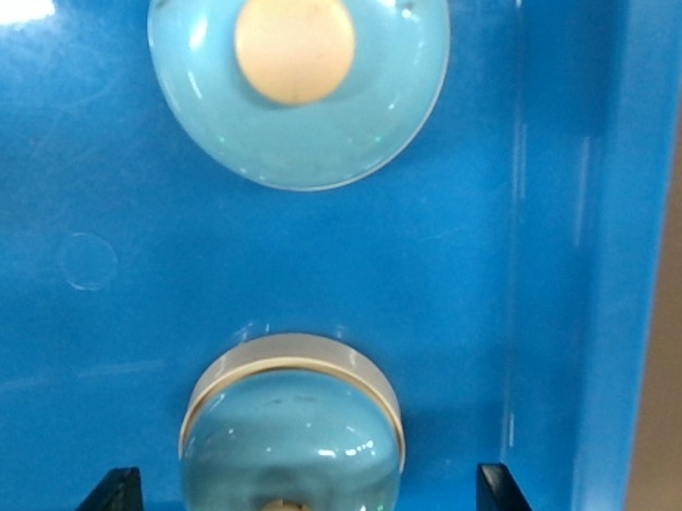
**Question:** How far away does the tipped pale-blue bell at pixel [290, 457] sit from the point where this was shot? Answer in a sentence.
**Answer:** Looking through the camera, the tipped pale-blue bell at pixel [290, 457] is about 133 mm away.

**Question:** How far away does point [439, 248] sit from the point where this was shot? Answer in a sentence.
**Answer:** Looking through the camera, point [439, 248] is about 151 mm away.

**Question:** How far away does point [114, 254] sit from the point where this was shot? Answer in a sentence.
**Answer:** Looking through the camera, point [114, 254] is about 150 mm away.

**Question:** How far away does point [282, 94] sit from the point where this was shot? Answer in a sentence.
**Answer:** Looking through the camera, point [282, 94] is about 96 mm away.

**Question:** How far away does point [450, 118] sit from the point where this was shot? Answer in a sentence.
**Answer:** Looking through the camera, point [450, 118] is about 139 mm away.

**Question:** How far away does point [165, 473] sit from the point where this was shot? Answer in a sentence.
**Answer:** Looking through the camera, point [165, 473] is about 175 mm away.

